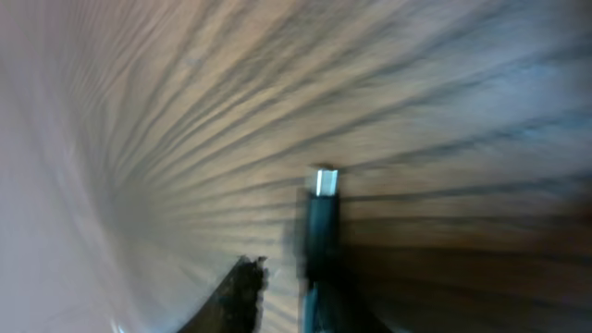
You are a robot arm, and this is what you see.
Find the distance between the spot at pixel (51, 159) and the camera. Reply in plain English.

The spot at pixel (51, 159) sits about 588 mm away.

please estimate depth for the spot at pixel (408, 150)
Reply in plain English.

66 mm, roughly.

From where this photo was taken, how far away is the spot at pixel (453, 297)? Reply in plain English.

Maybe 70 mm.

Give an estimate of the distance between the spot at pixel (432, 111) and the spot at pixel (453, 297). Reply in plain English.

Roughly 44 mm in a straight line.

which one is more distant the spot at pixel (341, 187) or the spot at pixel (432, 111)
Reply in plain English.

The spot at pixel (341, 187) is more distant.

